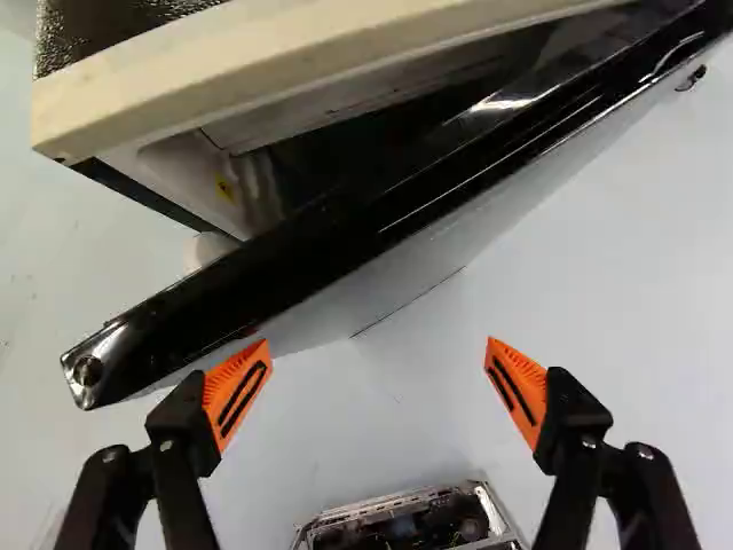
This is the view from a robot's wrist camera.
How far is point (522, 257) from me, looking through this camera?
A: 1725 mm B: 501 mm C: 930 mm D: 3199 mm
C: 930 mm
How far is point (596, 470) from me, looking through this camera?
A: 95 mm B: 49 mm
A: 95 mm
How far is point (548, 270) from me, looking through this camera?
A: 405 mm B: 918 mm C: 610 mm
B: 918 mm
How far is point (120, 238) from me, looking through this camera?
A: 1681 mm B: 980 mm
B: 980 mm
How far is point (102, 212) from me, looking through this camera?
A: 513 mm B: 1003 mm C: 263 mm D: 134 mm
B: 1003 mm
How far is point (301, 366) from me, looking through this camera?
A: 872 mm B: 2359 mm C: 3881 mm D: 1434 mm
A: 872 mm
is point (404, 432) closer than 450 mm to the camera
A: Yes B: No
B: No
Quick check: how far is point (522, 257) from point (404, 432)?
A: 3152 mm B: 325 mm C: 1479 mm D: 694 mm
D: 694 mm
